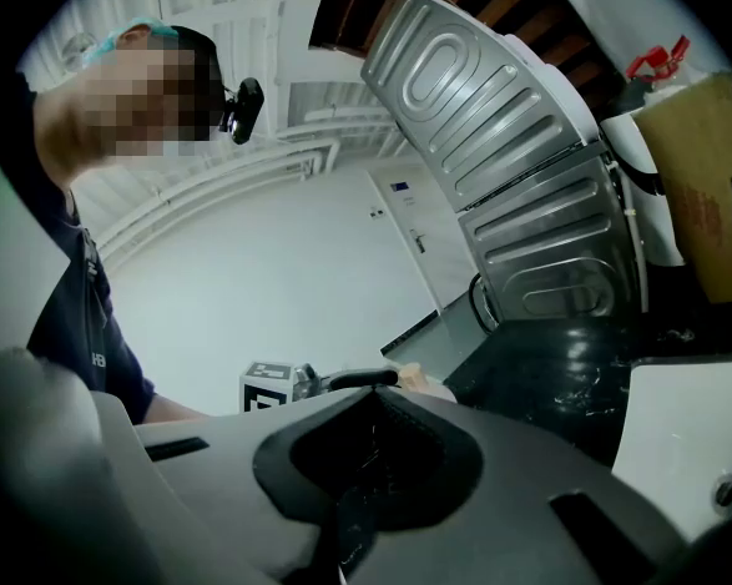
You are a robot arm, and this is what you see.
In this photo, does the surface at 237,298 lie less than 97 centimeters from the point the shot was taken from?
no
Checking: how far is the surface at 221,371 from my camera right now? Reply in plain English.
147 centimeters from the camera.
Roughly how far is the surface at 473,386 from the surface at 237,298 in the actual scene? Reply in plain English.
About 193 centimeters apart.
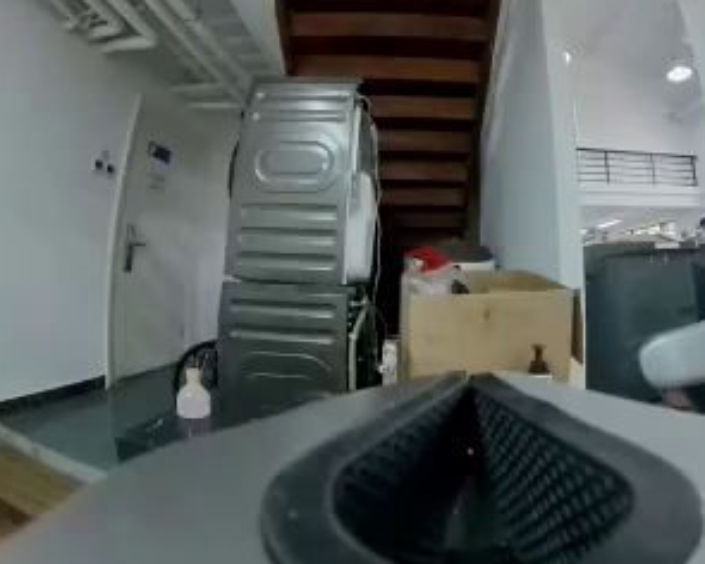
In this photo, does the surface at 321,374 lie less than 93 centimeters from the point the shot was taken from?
no
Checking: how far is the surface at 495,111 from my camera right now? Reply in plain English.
207 centimeters from the camera.
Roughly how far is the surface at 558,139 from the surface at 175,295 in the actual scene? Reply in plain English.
About 328 centimeters apart.
